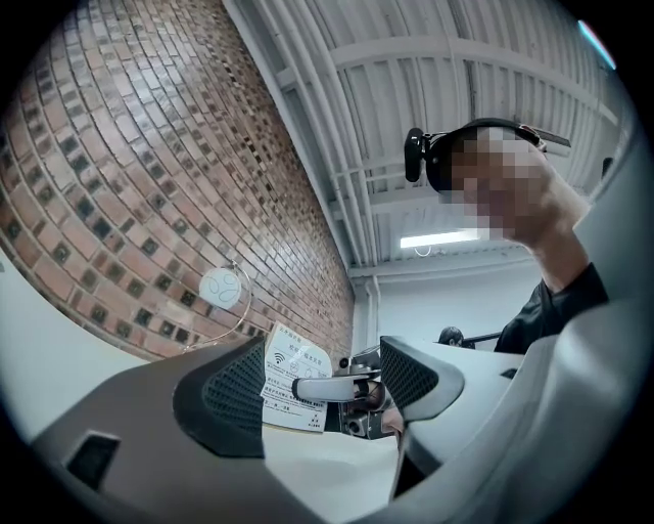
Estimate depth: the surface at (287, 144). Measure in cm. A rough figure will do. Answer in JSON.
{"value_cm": 109}
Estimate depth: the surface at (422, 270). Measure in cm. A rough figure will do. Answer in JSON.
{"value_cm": 249}
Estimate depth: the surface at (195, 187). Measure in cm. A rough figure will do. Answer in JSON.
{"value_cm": 45}
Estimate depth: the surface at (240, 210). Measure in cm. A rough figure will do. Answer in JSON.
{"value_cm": 66}
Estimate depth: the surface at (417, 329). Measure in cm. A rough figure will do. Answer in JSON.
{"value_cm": 234}
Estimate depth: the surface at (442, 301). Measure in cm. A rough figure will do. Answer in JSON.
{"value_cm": 242}
